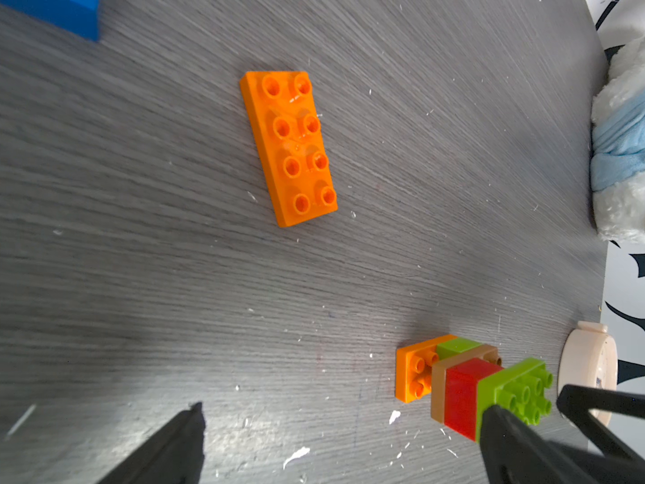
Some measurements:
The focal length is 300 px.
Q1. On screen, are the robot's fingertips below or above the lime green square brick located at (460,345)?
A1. below

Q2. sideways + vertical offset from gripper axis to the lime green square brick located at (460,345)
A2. right by 87 mm; down by 59 mm

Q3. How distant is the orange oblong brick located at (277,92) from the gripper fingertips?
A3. 127 mm

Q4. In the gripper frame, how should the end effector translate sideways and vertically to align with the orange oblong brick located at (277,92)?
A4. left by 26 mm; up by 90 mm

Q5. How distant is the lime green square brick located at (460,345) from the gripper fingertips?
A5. 146 mm

